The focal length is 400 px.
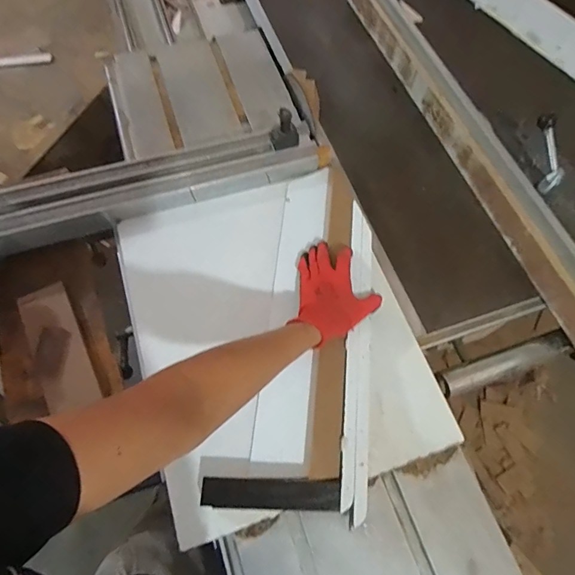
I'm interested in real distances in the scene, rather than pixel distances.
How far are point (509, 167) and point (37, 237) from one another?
889 millimetres

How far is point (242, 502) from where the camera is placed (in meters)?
0.536

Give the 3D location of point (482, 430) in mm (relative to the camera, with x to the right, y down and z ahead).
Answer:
(699, 511, 1435)

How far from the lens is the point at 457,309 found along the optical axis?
71.2cm

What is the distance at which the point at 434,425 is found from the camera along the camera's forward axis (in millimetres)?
598

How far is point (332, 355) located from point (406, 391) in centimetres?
12.6

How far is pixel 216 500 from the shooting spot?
20.84 inches

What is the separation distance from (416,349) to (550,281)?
0.289m

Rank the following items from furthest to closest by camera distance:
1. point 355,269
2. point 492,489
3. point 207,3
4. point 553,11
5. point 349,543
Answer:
point 492,489, point 207,3, point 553,11, point 355,269, point 349,543

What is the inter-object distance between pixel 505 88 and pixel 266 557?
1.175 m

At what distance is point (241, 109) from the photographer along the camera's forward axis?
898 mm

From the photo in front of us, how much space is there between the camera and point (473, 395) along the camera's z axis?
151.1cm

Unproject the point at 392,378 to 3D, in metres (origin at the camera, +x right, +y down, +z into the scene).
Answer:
(0.161, 0.139, 0.614)

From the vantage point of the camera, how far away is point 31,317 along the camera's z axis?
27.38 inches

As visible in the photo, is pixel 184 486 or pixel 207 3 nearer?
pixel 184 486

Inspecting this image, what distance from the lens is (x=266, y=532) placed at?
0.555m

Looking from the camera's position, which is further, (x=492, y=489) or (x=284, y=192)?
(x=492, y=489)

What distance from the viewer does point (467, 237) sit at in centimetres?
78.1

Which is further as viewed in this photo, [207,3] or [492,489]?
[492,489]

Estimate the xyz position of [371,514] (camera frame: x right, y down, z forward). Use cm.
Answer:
(12.0, 32.5, 57.2)

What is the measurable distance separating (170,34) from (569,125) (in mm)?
1022

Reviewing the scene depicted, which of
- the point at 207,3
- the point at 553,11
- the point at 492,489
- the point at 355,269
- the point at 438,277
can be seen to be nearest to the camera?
the point at 355,269

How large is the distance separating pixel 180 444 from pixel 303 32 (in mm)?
1027
